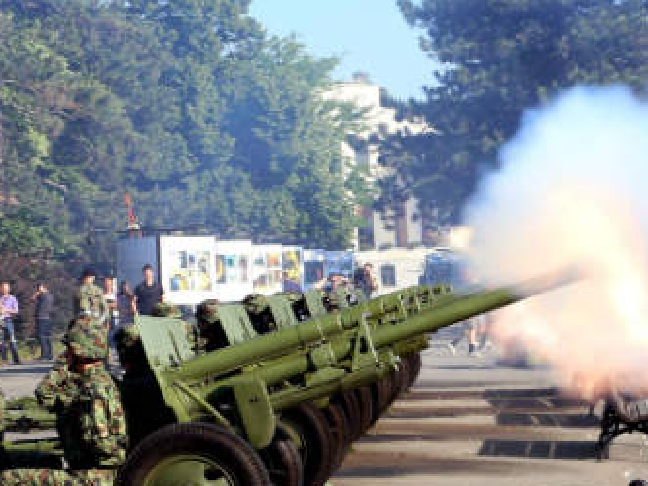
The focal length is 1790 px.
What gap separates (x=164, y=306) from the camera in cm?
1413

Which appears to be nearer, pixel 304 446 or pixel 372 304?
pixel 304 446

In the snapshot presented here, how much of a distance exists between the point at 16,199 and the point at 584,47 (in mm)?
26145

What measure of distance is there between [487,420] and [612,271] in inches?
211

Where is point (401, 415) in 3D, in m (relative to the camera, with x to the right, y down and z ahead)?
(0.94, 2.09, 21.72)

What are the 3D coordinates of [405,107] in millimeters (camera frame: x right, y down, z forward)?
(3177, -5251, 69545)

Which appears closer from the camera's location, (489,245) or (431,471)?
(431,471)

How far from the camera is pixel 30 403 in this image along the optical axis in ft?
48.7

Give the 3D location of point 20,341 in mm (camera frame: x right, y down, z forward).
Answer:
(-6849, 2220, 40777)

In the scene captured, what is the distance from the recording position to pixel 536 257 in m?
17.6

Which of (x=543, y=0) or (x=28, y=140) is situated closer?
(x=543, y=0)

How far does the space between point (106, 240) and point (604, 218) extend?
58979mm

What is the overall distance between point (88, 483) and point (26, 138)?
6709 cm

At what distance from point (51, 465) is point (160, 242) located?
3008 cm

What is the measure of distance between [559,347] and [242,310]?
1213 centimetres

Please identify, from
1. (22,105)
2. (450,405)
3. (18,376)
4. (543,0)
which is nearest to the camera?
(450,405)

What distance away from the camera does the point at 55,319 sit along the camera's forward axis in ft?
150

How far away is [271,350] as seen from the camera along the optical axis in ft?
37.9

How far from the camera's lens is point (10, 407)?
45.6 feet

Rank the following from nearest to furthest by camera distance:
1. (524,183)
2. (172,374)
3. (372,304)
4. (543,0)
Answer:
(172,374) < (372,304) < (524,183) < (543,0)

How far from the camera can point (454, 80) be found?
65795mm

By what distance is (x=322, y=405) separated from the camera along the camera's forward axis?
13043mm

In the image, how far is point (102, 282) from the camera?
3719cm
